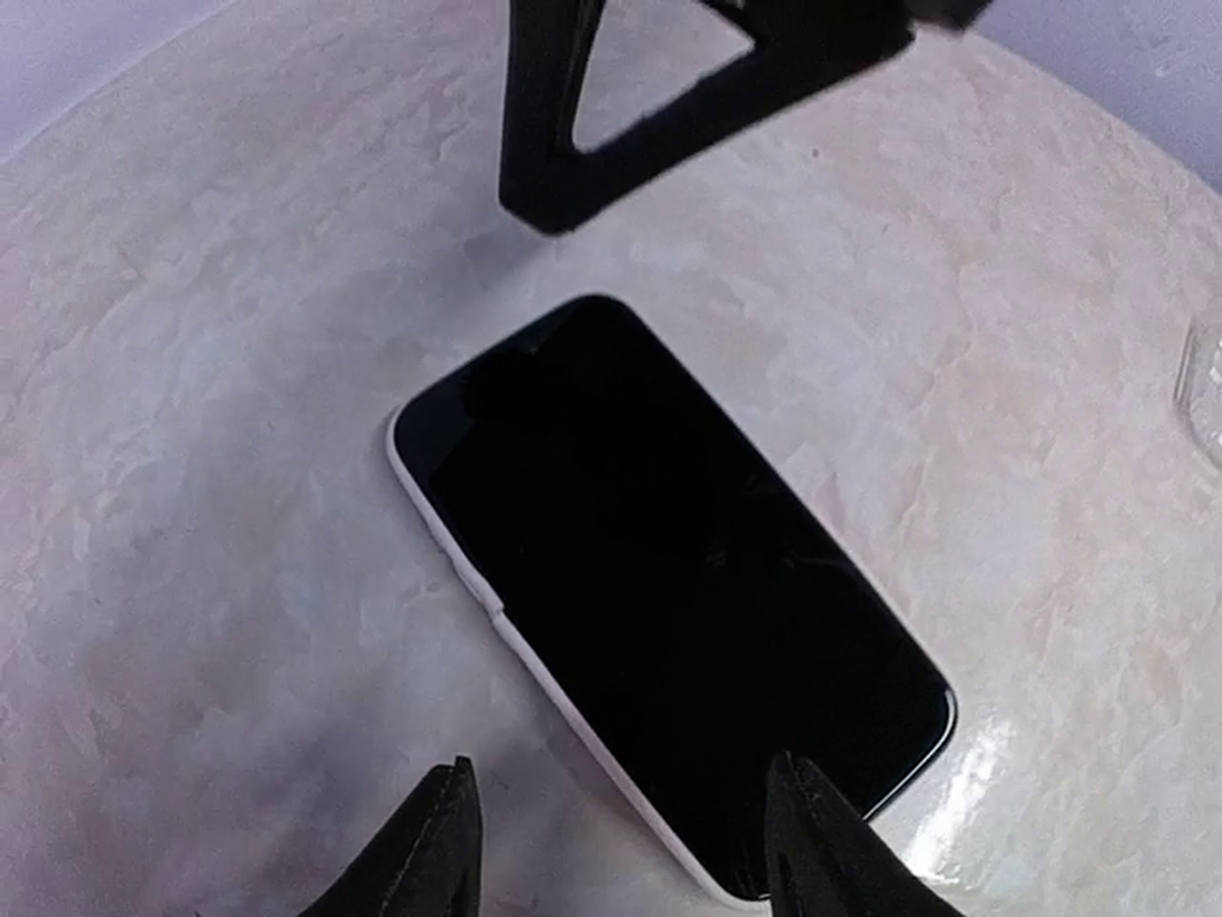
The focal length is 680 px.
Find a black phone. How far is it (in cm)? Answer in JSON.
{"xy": [707, 635], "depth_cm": 14.4}
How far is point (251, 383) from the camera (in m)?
0.186
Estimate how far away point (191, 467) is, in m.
0.172
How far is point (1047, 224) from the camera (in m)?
0.236
